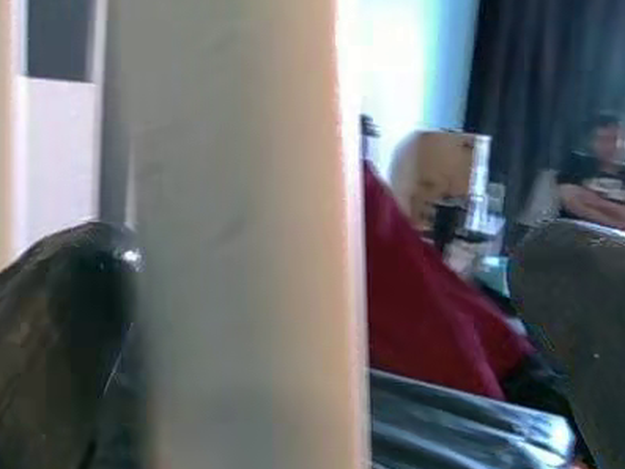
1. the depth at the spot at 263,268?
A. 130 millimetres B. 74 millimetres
B
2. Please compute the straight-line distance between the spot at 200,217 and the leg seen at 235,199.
5 millimetres
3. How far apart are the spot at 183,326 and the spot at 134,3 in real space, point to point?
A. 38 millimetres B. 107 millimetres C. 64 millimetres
A
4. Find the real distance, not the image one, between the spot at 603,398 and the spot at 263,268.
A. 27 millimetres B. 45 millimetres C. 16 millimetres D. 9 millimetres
B
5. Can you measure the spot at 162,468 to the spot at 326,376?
23 millimetres
